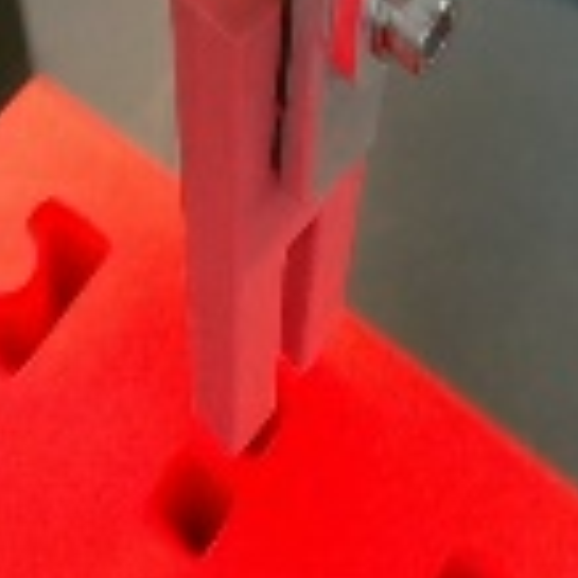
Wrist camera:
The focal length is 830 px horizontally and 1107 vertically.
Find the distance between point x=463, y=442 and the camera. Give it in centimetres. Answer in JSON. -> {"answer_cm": 22.0}
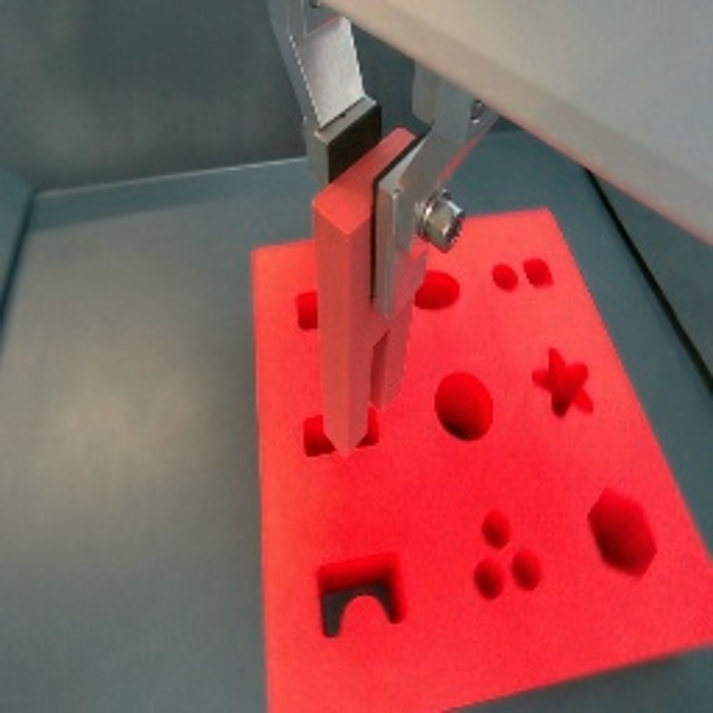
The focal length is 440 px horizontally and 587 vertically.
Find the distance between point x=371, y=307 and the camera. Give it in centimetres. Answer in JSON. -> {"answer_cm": 14.8}
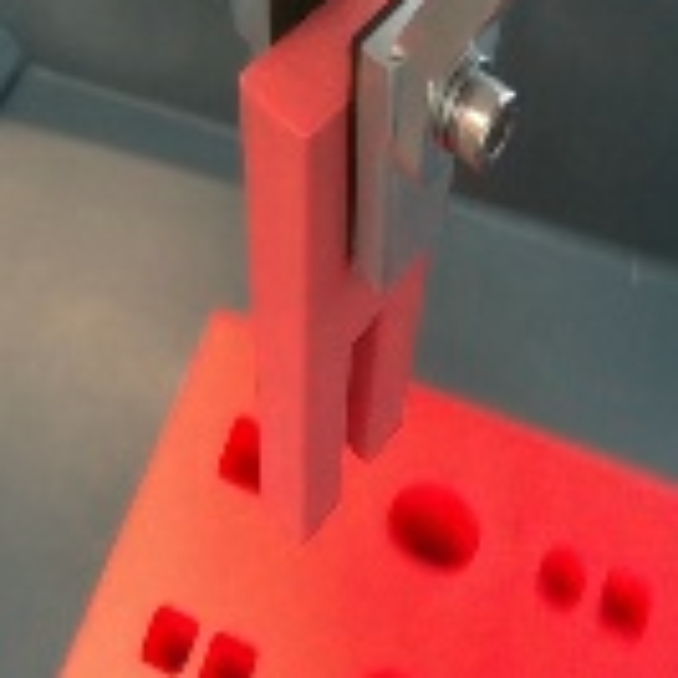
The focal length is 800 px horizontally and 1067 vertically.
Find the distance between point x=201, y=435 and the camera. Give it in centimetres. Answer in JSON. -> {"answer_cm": 34.6}
